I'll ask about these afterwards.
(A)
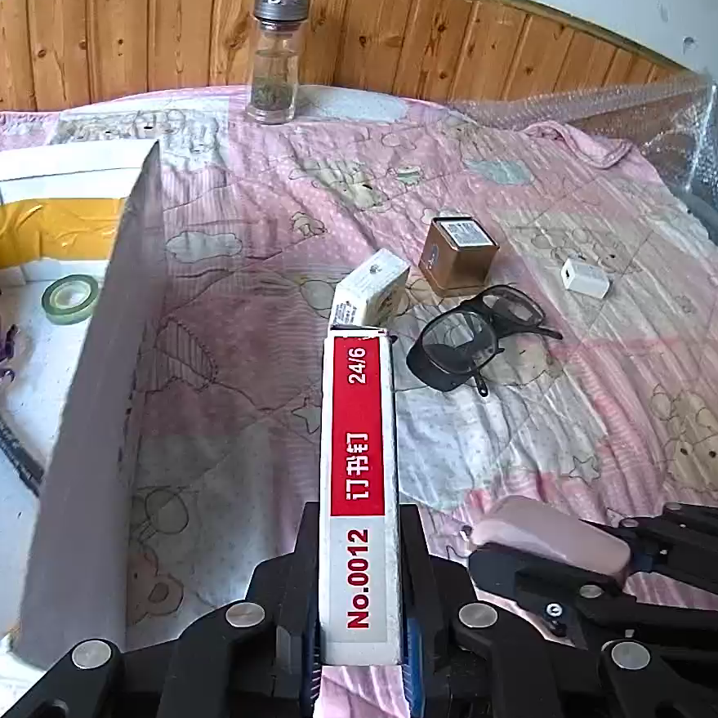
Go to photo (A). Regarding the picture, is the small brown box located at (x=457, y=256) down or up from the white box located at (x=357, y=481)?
up
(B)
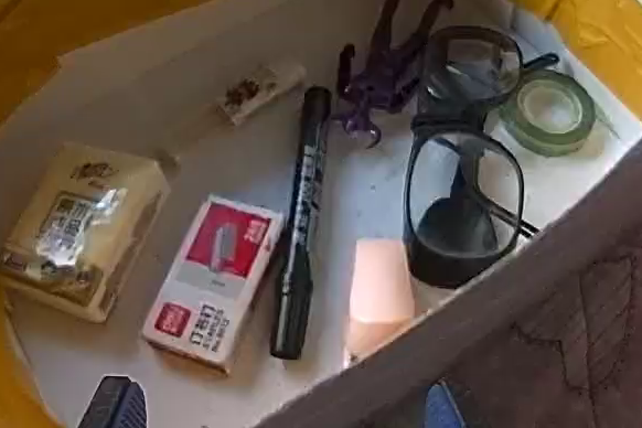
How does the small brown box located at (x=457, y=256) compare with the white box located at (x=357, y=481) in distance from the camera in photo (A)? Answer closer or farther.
farther
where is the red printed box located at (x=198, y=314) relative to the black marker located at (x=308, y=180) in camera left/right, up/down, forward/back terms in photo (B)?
4.7 centimetres to the left; 5.7 centimetres down; 2.8 centimetres back
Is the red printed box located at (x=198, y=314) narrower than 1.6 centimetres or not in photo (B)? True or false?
false
